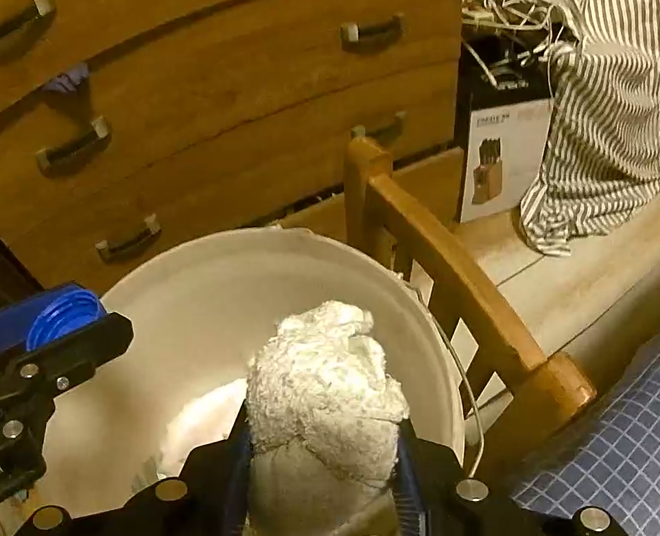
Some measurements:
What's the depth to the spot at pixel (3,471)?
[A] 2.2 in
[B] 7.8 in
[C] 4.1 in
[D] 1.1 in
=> C
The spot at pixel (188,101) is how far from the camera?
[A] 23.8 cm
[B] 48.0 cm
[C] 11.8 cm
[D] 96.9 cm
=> B
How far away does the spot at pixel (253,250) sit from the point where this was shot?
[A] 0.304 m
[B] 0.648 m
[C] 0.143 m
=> A
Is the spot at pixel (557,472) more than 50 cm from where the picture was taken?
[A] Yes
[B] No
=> B
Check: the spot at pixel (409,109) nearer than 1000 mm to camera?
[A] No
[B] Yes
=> B
